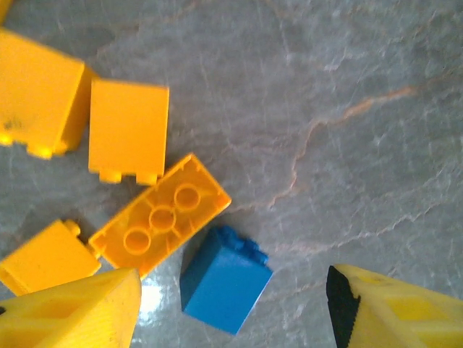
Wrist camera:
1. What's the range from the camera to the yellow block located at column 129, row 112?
4.7 inches.
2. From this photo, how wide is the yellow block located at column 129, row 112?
1.2 inches.
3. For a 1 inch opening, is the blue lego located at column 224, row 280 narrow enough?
No.
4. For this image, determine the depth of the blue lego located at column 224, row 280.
5.5 inches.
